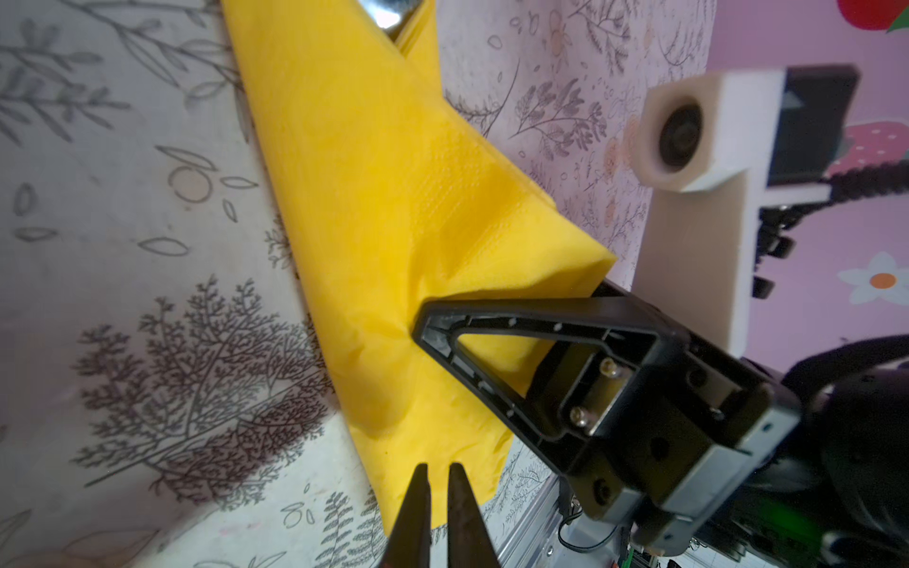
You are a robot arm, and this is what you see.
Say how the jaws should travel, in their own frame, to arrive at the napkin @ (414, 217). left: 0.7 cm, up: 6.4 cm and forward: 3.6 cm
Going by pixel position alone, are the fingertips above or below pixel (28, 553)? above
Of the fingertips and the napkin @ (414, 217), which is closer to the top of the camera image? the napkin @ (414, 217)
